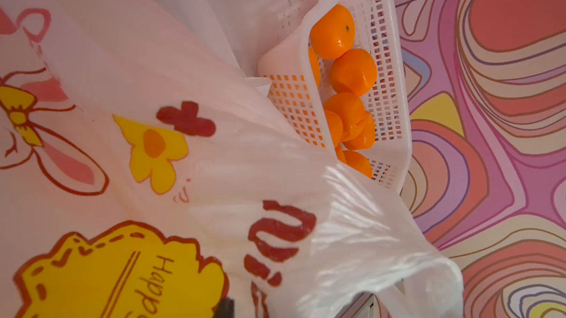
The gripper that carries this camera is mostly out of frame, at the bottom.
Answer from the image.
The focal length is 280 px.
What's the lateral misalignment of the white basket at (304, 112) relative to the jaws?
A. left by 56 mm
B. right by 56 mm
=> B
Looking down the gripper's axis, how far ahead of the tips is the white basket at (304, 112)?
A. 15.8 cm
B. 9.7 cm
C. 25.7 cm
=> C
